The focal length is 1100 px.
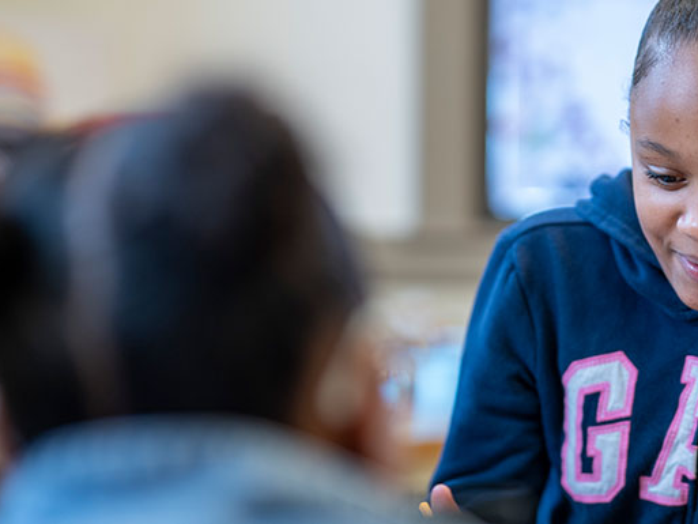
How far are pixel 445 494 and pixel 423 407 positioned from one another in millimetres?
1054

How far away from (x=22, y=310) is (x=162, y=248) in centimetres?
9

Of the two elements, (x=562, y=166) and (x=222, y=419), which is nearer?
(x=222, y=419)

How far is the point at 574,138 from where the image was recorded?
308 centimetres

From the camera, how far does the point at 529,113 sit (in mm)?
3095

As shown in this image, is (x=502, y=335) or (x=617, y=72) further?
(x=617, y=72)

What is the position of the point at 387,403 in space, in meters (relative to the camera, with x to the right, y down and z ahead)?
(0.02, 0.09, 0.69)

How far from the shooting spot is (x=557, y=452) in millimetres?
1113

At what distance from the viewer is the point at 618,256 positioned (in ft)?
3.61

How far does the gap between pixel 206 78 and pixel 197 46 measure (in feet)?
8.32

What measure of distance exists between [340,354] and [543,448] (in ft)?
1.84

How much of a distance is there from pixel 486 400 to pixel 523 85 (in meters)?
2.10

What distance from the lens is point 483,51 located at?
10.1 ft

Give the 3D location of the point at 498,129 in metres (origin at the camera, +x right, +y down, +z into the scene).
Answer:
(0.43, -0.38, 3.12)

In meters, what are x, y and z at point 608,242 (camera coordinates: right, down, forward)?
(0.27, -0.02, 1.13)

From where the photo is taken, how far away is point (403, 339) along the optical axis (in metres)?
2.45

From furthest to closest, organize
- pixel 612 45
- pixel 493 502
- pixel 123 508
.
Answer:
pixel 612 45 → pixel 493 502 → pixel 123 508

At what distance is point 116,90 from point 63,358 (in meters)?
2.68

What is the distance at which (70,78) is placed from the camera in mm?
3076

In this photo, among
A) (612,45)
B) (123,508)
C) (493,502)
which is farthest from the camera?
(612,45)

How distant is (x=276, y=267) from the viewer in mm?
589

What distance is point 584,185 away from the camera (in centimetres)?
311

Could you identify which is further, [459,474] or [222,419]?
[459,474]
